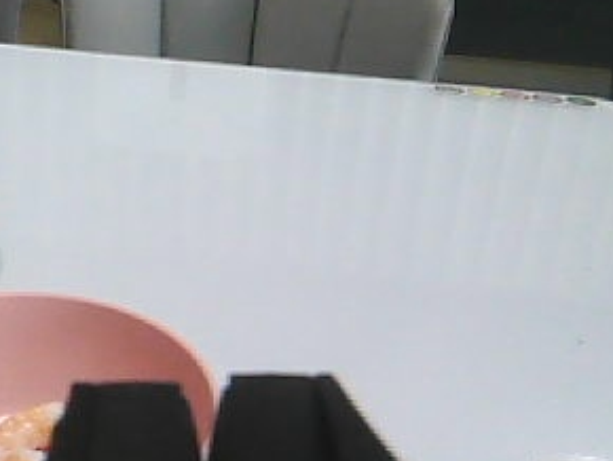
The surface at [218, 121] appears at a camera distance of 77.0 cm.
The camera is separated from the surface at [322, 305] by 54.1 cm.
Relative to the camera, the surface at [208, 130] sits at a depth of 74.9 cm.
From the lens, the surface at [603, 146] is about 81.8 cm away.
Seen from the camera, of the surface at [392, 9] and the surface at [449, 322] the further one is the surface at [392, 9].
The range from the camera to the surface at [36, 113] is 73.6 cm.
